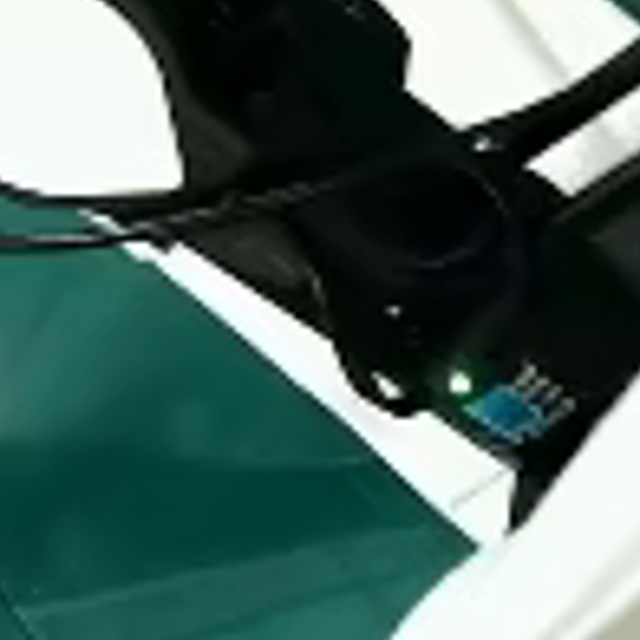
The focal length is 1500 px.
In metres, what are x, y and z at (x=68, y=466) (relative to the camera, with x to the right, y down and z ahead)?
(-0.105, 0.061, 0.625)

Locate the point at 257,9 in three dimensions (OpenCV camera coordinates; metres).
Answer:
(-0.012, -0.062, 0.314)

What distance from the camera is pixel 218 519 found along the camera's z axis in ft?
1.865

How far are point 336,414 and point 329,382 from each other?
1.2 cm

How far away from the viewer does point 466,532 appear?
49.2 centimetres

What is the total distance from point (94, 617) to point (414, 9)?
271mm

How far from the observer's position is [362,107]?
1.082 ft

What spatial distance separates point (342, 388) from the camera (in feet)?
1.746

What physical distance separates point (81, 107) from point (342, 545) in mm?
258

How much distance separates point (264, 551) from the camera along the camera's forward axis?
0.552m

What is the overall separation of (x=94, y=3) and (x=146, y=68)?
15 mm

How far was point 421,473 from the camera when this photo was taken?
0.504m

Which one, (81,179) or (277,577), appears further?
(277,577)

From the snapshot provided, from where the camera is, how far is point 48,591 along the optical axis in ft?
2.055

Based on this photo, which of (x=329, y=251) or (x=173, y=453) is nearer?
(x=329, y=251)

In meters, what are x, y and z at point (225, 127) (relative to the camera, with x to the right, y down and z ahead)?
(-0.018, -0.037, 0.302)

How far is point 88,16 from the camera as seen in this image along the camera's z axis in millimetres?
296

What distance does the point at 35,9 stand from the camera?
0.299 metres

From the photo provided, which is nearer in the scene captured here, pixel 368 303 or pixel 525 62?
pixel 368 303

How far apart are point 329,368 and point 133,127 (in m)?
0.241

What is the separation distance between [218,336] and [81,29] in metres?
0.285
